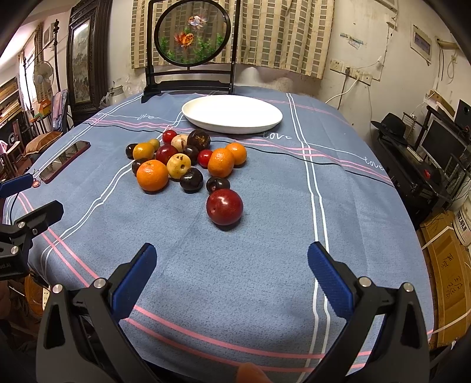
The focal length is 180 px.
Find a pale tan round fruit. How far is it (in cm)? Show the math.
Pixel: (179, 162)
Edges: (169, 174), (186, 155)
Size in pixels = √((186 − 169)² + (174 − 155)²) = 25 px
Physical size ≈ 3.7 cm
Distance = focal length × physical size ÷ size in pixels = 180 × 3.7 ÷ 25 = 26.6 cm
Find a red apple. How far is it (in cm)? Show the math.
Pixel: (224, 205)
Edges: (206, 207), (243, 207)
Size in pixels = 243 − 206 = 37 px
Physical size ≈ 4.1 cm
Distance = focal length × physical size ÷ size in pixels = 180 × 4.1 ÷ 37 = 19.9 cm
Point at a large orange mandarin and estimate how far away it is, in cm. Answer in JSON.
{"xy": [152, 173], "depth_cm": 22.3}
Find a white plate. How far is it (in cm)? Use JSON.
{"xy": [221, 113], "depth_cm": 46.2}
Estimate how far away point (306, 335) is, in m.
0.116
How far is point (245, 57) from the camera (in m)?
0.970
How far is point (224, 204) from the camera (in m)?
0.192
